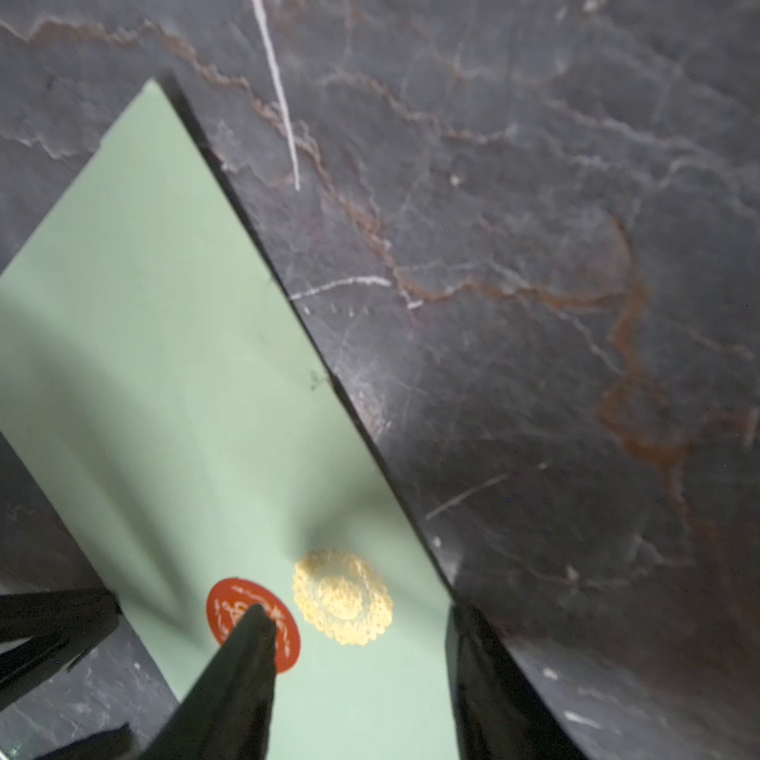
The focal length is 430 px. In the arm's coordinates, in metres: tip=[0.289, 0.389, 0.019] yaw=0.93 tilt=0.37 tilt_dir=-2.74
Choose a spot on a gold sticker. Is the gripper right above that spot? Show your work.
Gold sticker: at (343, 606)
Where the gripper would land: (378, 604)
Offset right in the picture ≈ -0.009 m
Offset up in the picture ≈ -0.003 m
Picture right, in the arm's axes = (cos(yaw), sin(yaw)) = (cos(0.93), sin(0.93)) = (0.598, 0.802)
Picture up, in the arm's axes = (-sin(yaw), cos(yaw)) = (-0.802, 0.598)
Move = offset right * picture right + offset up * picture up = -0.009 * (0.598, 0.802) + (-0.003) * (-0.802, 0.598) = (-0.003, -0.009) m
Target = tip + move = (0.289, 0.389) + (-0.003, -0.009) = (0.286, 0.380) m
Distance to move = sqrt((-0.003)^2 + (-0.009)^2) = 0.009 m
Lined up (within 0.02 m)? 0.009 < 0.02, so yes
